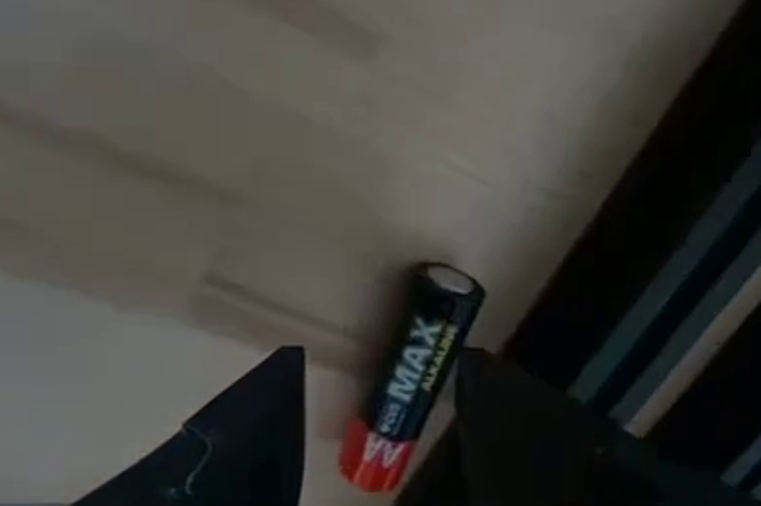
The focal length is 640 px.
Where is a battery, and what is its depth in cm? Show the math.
Pixel: (444, 291)
Edge pixels: (382, 366), (437, 392)
Size in the image = √((437 - 382)² + (392 - 366)²) = 61 px
Real size ≈ 1.2 cm
Depth = focal length · real size / size in the image = 640 · 1.2 / 61 = 12.6 cm
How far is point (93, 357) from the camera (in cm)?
12.2
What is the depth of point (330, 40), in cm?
10.3
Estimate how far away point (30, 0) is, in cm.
9.2
